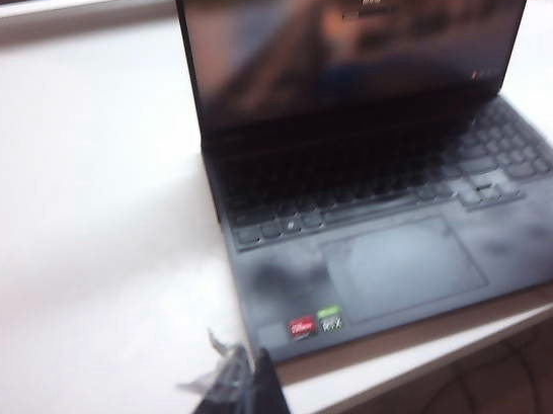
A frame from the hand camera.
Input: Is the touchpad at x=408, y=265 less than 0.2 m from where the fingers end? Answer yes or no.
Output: no
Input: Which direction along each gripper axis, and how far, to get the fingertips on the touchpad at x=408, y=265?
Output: right 0.103 m / down 0.170 m / forward 0.239 m
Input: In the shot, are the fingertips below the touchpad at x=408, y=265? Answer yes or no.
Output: yes
